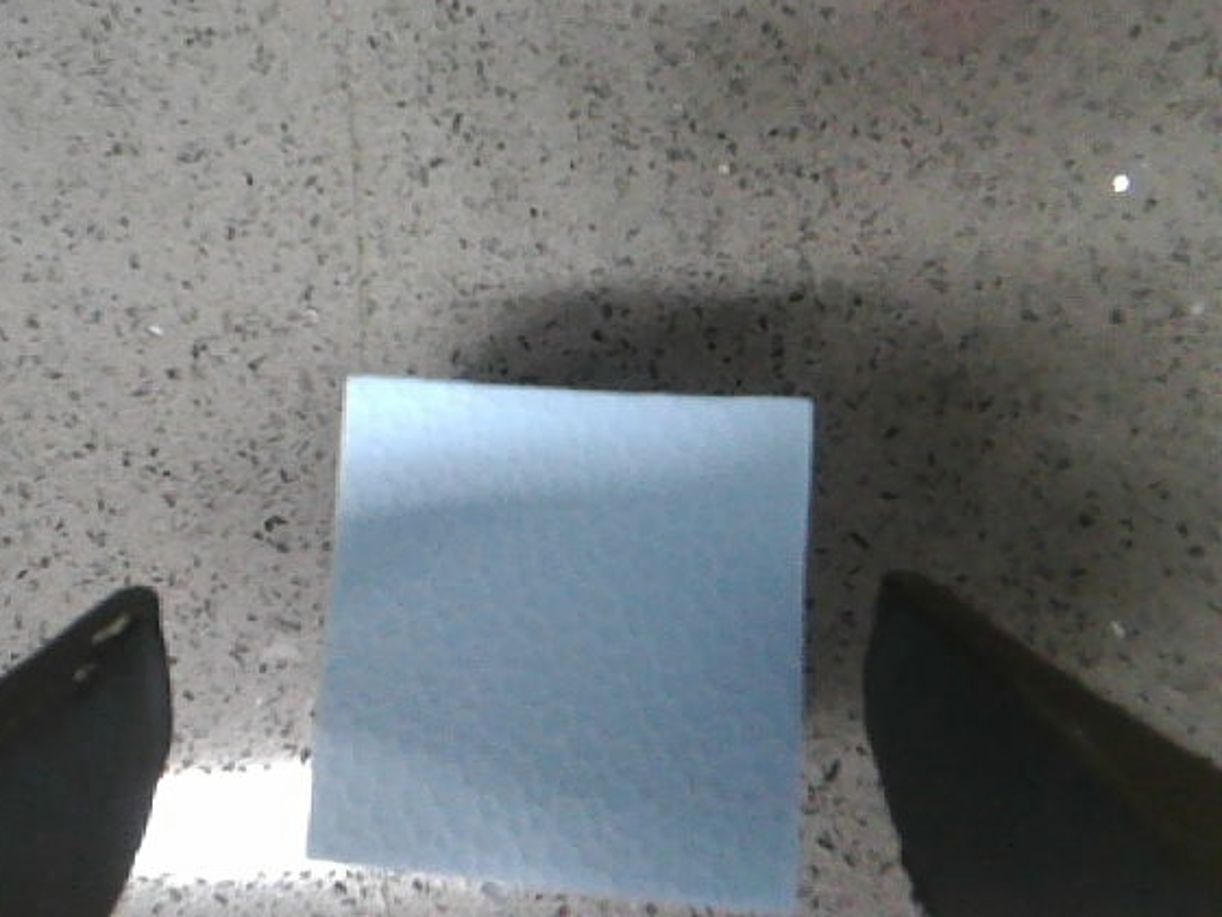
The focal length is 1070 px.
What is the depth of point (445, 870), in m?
0.129
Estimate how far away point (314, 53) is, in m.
0.206
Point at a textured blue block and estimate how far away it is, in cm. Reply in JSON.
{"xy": [560, 708], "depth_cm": 13.0}
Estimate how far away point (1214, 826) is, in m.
0.070
